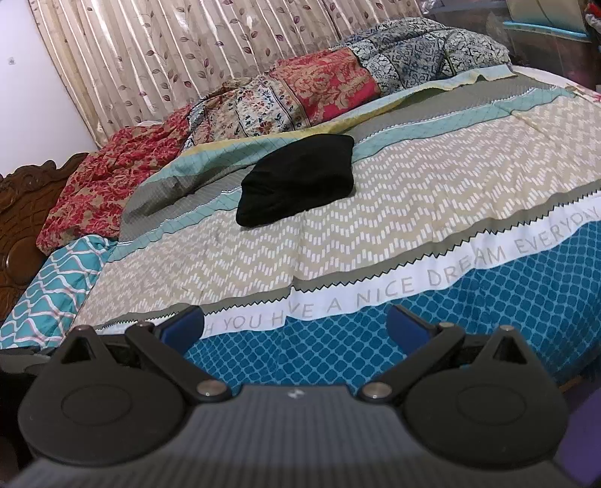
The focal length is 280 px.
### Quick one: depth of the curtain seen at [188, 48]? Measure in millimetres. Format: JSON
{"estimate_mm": 1102}

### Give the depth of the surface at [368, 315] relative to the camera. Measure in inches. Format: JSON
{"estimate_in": 10.0}

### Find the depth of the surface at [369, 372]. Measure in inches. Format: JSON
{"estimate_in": 8.2}

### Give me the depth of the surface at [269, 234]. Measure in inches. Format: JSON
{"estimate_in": 18.4}

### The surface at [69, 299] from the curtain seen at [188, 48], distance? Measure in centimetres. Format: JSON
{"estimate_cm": 125.2}

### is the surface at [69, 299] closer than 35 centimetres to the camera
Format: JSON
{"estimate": false}

